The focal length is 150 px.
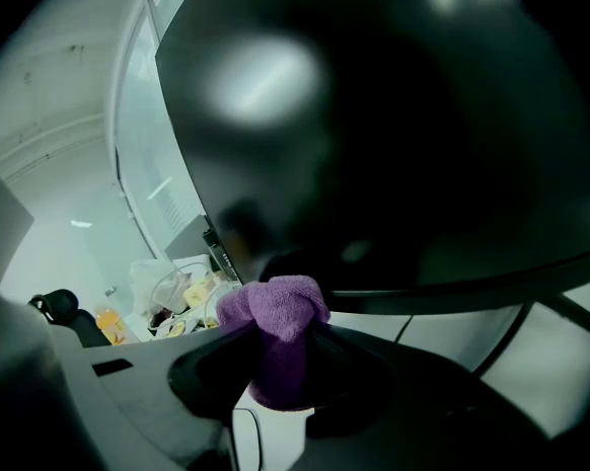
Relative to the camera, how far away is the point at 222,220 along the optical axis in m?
0.127

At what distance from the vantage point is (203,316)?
0.940ft

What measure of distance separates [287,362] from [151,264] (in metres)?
0.591

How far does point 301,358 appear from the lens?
80mm

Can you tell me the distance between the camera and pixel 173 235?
2.221 ft

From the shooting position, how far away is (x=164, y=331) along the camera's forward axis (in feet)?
0.833

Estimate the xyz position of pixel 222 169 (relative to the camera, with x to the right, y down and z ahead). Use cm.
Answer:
(-5.3, -5.0, 10.3)

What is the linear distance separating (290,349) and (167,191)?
0.738 metres

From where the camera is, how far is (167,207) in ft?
1.891

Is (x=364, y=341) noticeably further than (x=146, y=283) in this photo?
No

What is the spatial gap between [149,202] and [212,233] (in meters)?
0.813

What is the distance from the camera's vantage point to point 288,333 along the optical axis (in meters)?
0.081

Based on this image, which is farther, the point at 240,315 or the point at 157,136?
the point at 157,136

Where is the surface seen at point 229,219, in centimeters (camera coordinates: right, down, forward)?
(-5.4, -1.4, 12.1)

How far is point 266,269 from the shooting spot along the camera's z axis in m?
0.123

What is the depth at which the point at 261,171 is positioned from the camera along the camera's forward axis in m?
0.089

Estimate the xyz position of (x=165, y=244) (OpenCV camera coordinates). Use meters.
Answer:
(-0.866, 0.052, 0.837)

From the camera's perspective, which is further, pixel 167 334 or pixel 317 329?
pixel 167 334

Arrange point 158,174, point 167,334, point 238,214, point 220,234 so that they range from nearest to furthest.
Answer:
1. point 238,214
2. point 220,234
3. point 167,334
4. point 158,174

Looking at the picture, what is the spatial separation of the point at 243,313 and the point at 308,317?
0.046 meters

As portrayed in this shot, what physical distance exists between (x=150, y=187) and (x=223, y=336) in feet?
3.222

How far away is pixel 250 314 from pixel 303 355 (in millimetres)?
44

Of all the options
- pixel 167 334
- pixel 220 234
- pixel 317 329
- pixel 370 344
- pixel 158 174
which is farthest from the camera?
pixel 158 174
